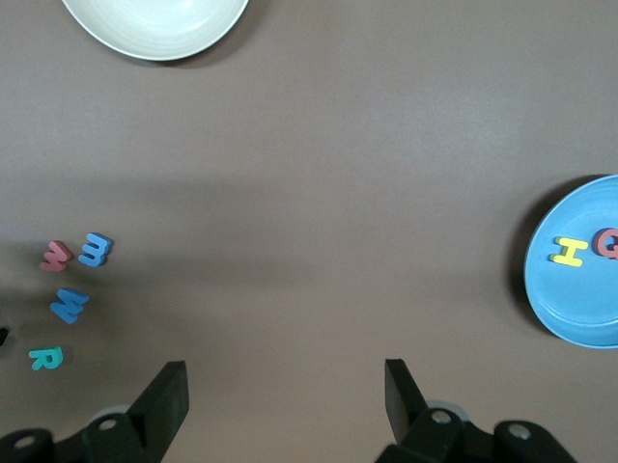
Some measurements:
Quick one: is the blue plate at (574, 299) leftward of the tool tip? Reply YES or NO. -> NO
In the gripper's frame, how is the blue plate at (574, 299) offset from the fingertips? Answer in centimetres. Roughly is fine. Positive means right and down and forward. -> 32, 5, 26
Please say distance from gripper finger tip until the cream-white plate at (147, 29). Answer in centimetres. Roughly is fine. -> 37
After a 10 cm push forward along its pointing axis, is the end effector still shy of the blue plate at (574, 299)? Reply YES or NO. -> YES
